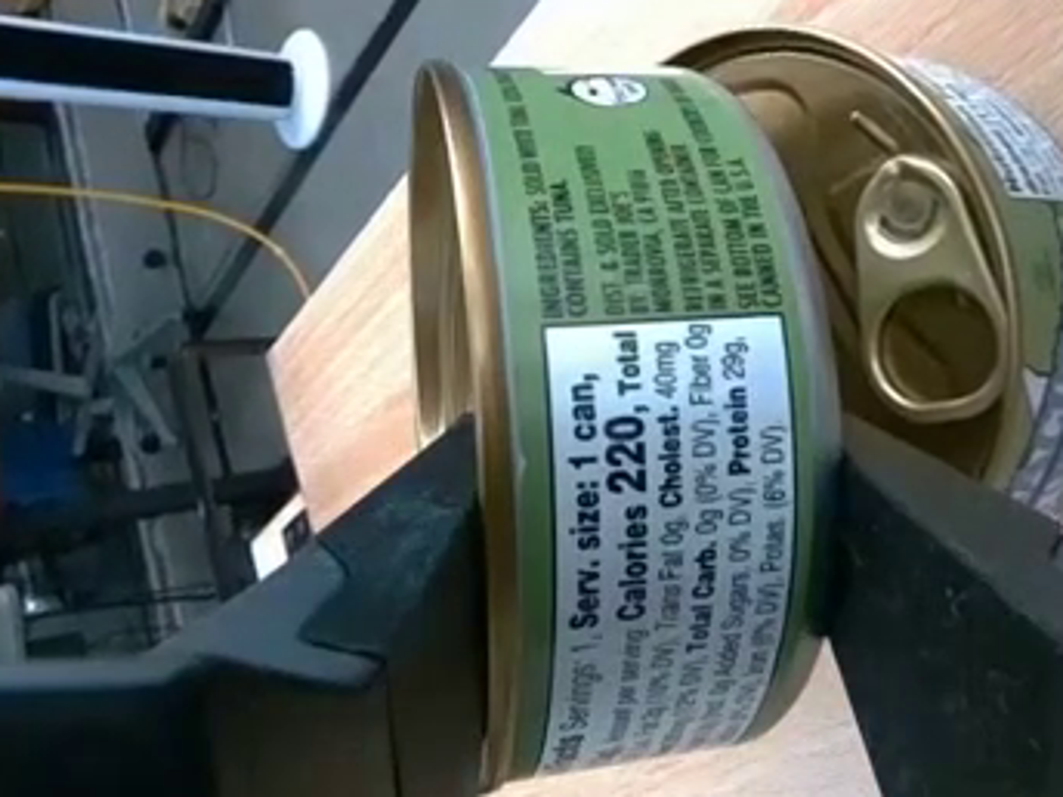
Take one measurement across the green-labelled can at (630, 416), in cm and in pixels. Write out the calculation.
Physical size ≈ 6.9 cm
Edges: (571, 75), (689, 748)
Apparent size = sqrt((689 - 571)^2 + (748 - 75)^2) = 683 px
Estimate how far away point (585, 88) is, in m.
0.107
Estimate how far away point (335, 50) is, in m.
2.384
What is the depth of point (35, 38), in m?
2.086
